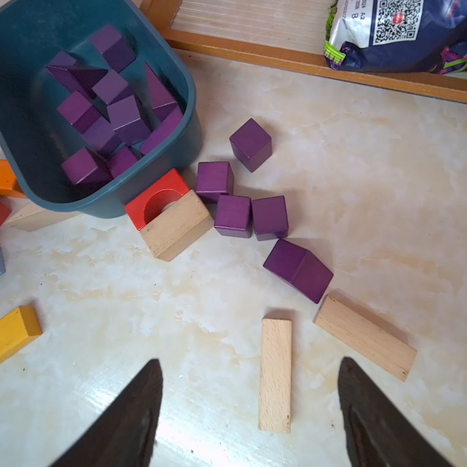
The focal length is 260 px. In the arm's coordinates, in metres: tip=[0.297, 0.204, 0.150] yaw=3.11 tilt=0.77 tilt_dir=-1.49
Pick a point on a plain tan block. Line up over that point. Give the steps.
Plain tan block: pixel (275, 376)
Going straight down, the gripper lands at: (264, 340)
Offset right in the picture: about 0.009 m
Offset up in the picture: about -0.025 m
Picture right, in the arm's axes = (cos(yaw), sin(yaw)) = (cos(3.11), sin(3.11)) = (-1.000, 0.032)
Picture up, in the arm's axes = (-sin(yaw), cos(yaw)) = (-0.032, -1.000)
Move = offset right * picture right + offset up * picture up = 0.009 * (-1.000, 0.032) + (-0.025) * (-0.032, -1.000) = (-0.008, 0.025) m
New position = tip + move = (0.297, 0.204) + (-0.008, 0.025) = (0.289, 0.229) m
Length of the move = sqrt((-0.008)^2 + 0.025^2) = 0.026 m
Lined up before moving (within 0.02 m)? 0.026 >= 0.02, so no
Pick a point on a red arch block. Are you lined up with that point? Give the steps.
Red arch block: pixel (156, 194)
Going straight down, the gripper lands at: (264, 340)
Offset right in the picture: about -0.097 m
Offset up in the picture: about 0.116 m
Picture right, in the arm's axes = (cos(yaw), sin(yaw)) = (cos(3.11), sin(3.11)) = (-1.000, 0.032)
Picture up, in the arm's axes = (-sin(yaw), cos(yaw)) = (-0.032, -1.000)
Move = offset right * picture right + offset up * picture up = -0.097 * (-1.000, 0.032) + 0.116 * (-0.032, -1.000) = (0.093, -0.119) m
New position = tip + move = (0.297, 0.204) + (0.093, -0.119) = (0.390, 0.085) m
Length of the move = sqrt(0.093^2 + (-0.119)^2) = 0.151 m
Lined up (within 0.02 m)? 0.151 >= 0.02, so no
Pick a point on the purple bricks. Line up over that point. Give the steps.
Purple bricks: pixel (298, 268)
Going straight down, the gripper lands at: (264, 340)
Offset right in the picture: about 0.028 m
Offset up in the picture: about 0.052 m
Picture right, in the arm's axes = (cos(yaw), sin(yaw)) = (cos(3.11), sin(3.11)) = (-1.000, 0.032)
Picture up, in the arm's axes = (-sin(yaw), cos(yaw)) = (-0.032, -1.000)
Move = offset right * picture right + offset up * picture up = 0.028 * (-1.000, 0.032) + 0.052 * (-0.032, -1.000) = (-0.030, -0.051) m
New position = tip + move = (0.297, 0.204) + (-0.030, -0.051) = (0.267, 0.153) m
Length of the move = sqrt((-0.030)^2 + (-0.051)^2) = 0.059 m
Lined up before moving (within 0.02 m)? 0.059 >= 0.02, so no
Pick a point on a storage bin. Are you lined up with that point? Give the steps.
Storage bin: pixel (5, 92)
Going straight down, the gripper lands at: (264, 340)
Offset right in the picture: about -0.266 m
Offset up in the picture: about 0.220 m
Picture right, in the arm's axes = (cos(yaw), sin(yaw)) = (cos(3.11), sin(3.11)) = (-1.000, 0.032)
Picture up, in the arm's axes = (-sin(yaw), cos(yaw)) = (-0.032, -1.000)
Move = offset right * picture right + offset up * picture up = -0.266 * (-1.000, 0.032) + 0.220 * (-0.032, -1.000) = (0.259, -0.229) m
New position = tip + move = (0.297, 0.204) + (0.259, -0.229) = (0.556, -0.025) m
Length of the move = sqrt(0.259^2 + (-0.229)^2) = 0.346 m
Lined up (within 0.02 m)? 0.346 >= 0.02, so no
